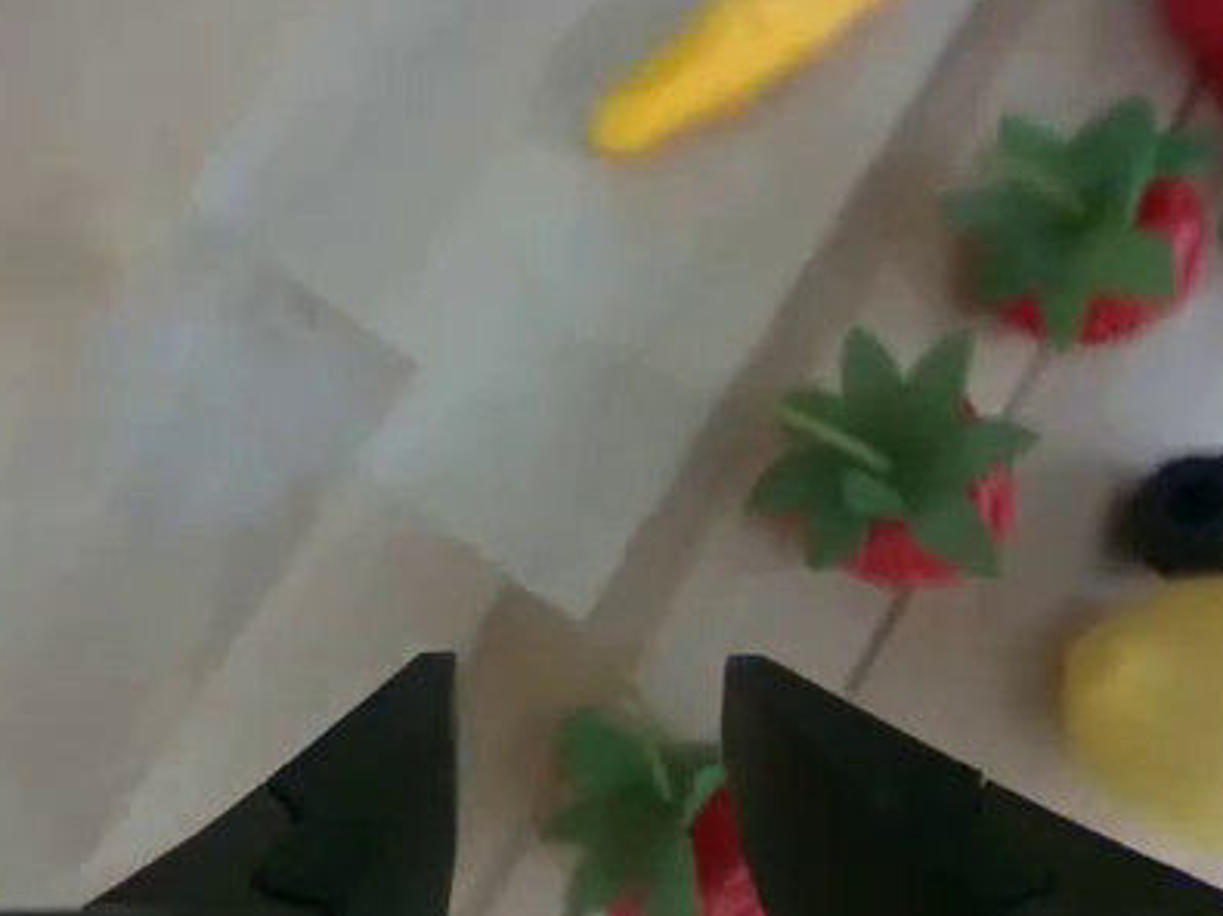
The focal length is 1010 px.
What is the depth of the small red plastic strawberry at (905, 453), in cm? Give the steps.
True size ~ 3.4 cm
Opposite edges: (782, 419), (1011, 483)
Size in the image = sqrt((1011 - 782)**2 + (483 - 419)**2) = 238 px
Depth = focal length * true size / size in the image = 1010 * 3.4 / 238 = 14.4 cm
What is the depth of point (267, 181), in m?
0.160
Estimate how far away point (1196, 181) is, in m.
0.183
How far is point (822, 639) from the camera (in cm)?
16.9
